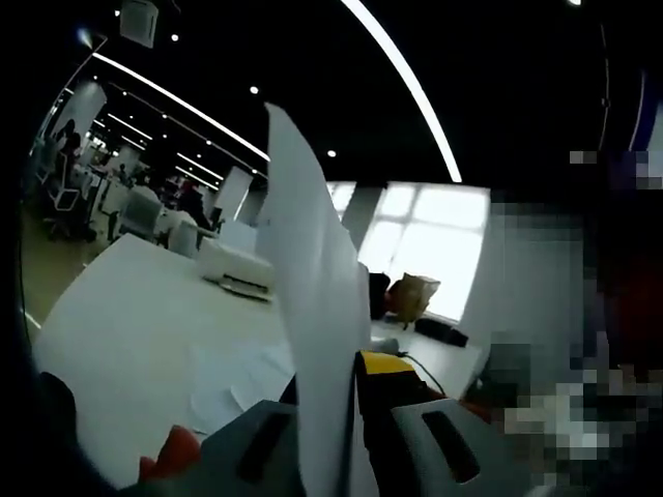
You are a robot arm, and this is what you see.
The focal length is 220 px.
What's the range from the camera to the spot at (486, 310), in feet? Round it. Just the number. Answer: 7
What is the distance between the spot at (214, 123) and the spot at (527, 206), measured point to point, in feet? Round it. Just the number. Answer: 17
Estimate the camera's range to the spot at (527, 206). In feet, please. Round it. Just the number. Answer: 7
So how far away from us is the spot at (195, 172) in this picture, in feet? Round it. Just the number. Answer: 16
In this image, is the spot at (535, 253) over 3 feet away from the camera? Write 1 for yes and 0 for no. Answer: 1
